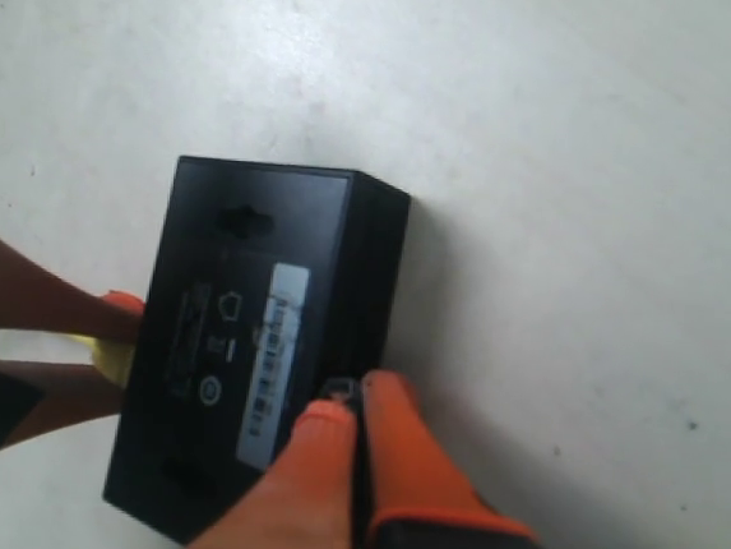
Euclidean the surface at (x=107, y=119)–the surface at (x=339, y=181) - 116 mm.
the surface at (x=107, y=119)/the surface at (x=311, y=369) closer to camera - The surface at (x=311, y=369).
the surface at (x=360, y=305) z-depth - 125 mm.
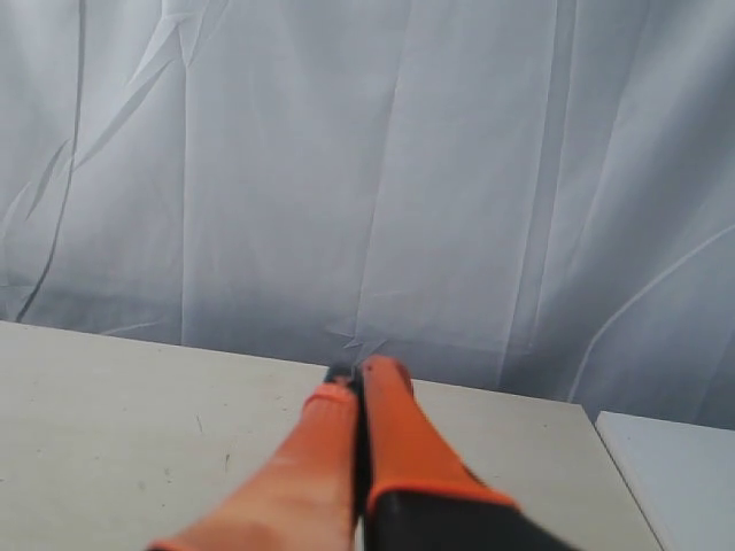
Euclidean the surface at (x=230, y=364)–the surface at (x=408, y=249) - 272 mm.
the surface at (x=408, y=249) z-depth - 751 mm.
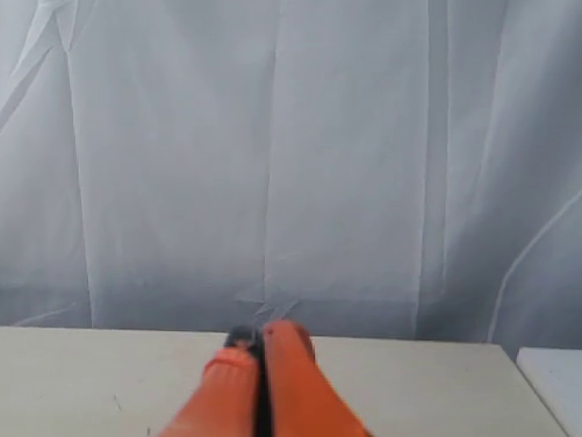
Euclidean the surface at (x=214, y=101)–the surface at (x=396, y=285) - 359 mm.
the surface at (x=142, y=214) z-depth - 750 mm.
